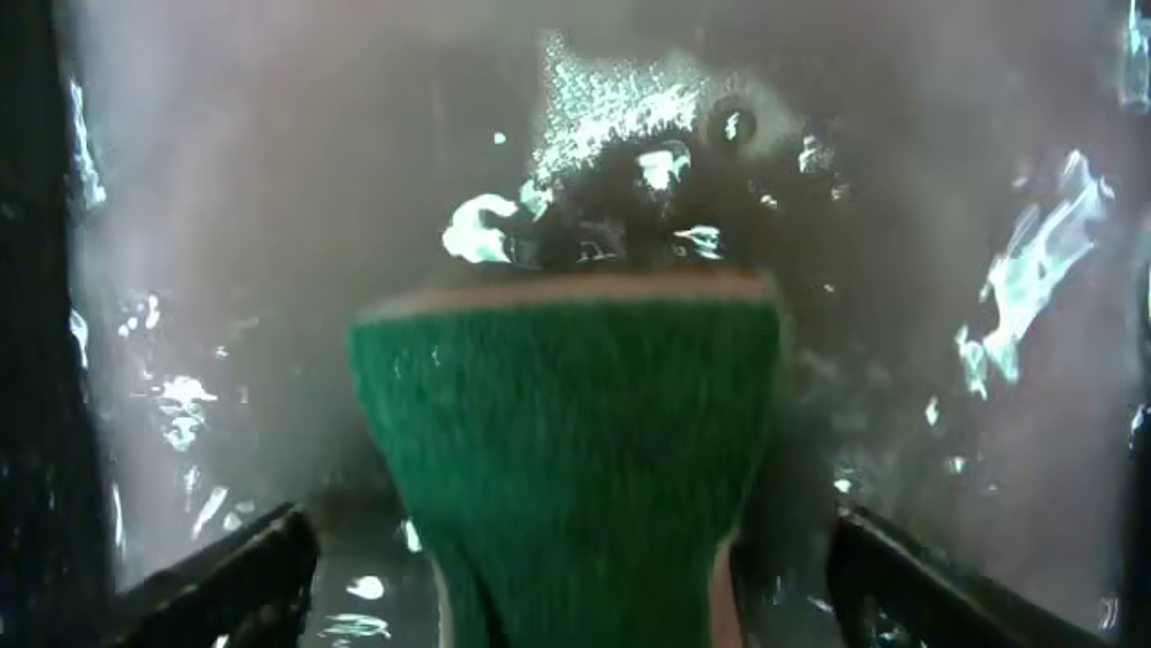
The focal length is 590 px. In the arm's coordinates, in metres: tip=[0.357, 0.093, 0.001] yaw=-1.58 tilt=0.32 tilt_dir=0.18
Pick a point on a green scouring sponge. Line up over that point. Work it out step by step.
Green scouring sponge: at (567, 452)
Going straight down, the gripper lands at: (569, 536)
Gap right in the image ≈ 0.000 m
Gap up in the image ≈ 0.016 m
Image right, in the arm's axes = (cos(yaw), sin(yaw)) = (cos(-1.58), sin(-1.58)) = (-0.009, -1.000)
Image up, in the arm's axes = (-sin(yaw), cos(yaw)) = (1.000, -0.009)
Move = gap right × image right + gap up × image up = 0.000 × (-0.009, -1.000) + 0.016 × (1.000, -0.009) = (0.016, 0.000) m
New position = tip + move = (0.357, 0.093) + (0.016, 0.000) = (0.373, 0.093) m
Distance to move = √(0.016² + 0.000²) = 0.016 m
Lined up before the move (within 0.02 m)? 0.016 < 0.02, so yes
